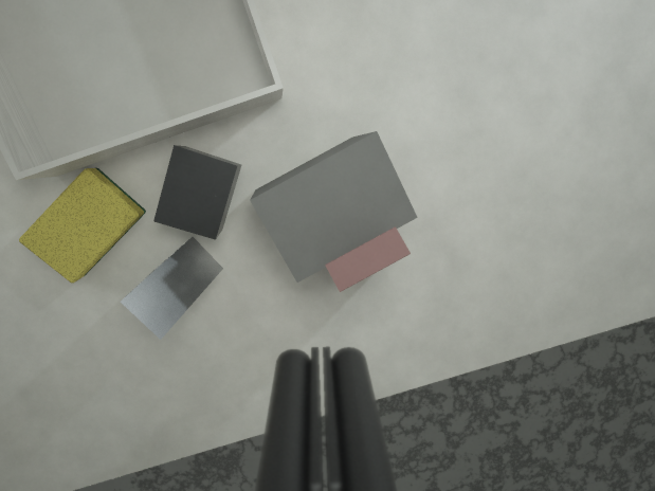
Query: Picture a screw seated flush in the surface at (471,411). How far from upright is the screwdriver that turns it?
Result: 0°.
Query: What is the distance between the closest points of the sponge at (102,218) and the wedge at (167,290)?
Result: 1.9 in.
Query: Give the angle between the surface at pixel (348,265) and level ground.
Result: 20°.
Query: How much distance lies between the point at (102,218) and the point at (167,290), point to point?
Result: 4.1 in.
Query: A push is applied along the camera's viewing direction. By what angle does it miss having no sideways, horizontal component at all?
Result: 15°.
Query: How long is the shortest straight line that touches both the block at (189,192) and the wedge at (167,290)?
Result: 0.7 in.
